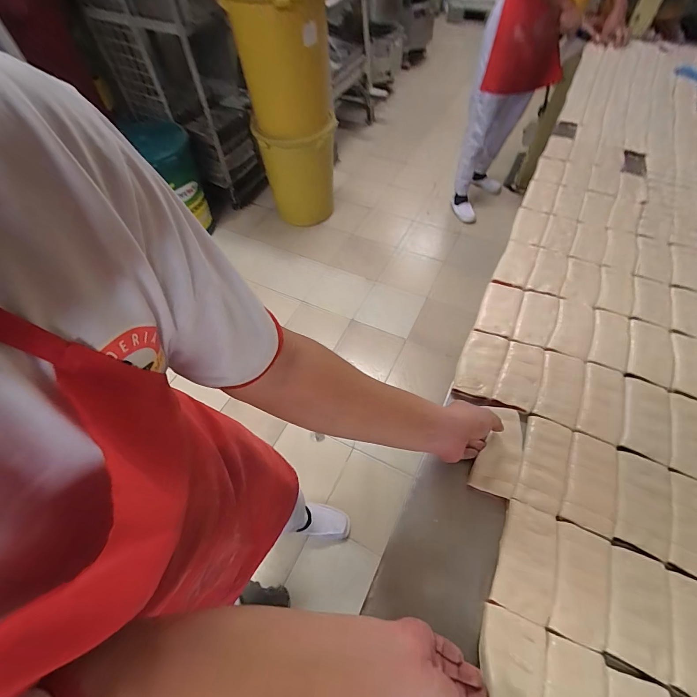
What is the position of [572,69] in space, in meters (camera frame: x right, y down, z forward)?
(1.295, -1.616, 1.976)

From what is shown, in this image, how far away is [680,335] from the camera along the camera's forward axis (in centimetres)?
66.2

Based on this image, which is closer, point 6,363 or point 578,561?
point 6,363

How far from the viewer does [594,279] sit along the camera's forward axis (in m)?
0.749

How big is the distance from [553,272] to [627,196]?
1.352 feet

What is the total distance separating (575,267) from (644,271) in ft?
0.507

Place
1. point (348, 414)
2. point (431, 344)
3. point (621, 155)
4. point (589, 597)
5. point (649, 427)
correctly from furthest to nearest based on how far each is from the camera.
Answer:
point (431, 344), point (621, 155), point (649, 427), point (589, 597), point (348, 414)

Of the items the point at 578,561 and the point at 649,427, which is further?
the point at 649,427

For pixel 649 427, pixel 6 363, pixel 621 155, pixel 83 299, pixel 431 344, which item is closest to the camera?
pixel 6 363

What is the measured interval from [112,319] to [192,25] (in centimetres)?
235.3

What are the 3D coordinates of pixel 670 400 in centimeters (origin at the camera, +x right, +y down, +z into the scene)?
(55.1, 8.9, 58.5)

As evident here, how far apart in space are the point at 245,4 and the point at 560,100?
6.124ft

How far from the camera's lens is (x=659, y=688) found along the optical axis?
0.390 meters

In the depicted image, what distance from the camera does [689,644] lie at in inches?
16.15

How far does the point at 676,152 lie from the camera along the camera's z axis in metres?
1.035

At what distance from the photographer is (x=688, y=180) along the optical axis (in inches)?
37.28

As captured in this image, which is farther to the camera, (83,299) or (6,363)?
(83,299)

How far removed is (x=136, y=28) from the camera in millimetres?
1797

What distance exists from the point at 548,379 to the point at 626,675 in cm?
39.1

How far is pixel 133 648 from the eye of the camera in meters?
0.254

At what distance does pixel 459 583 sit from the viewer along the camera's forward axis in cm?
46.0

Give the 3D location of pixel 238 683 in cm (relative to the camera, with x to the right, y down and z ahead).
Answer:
(-8.4, 25.6, 26.1)

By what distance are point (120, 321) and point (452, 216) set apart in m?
2.464
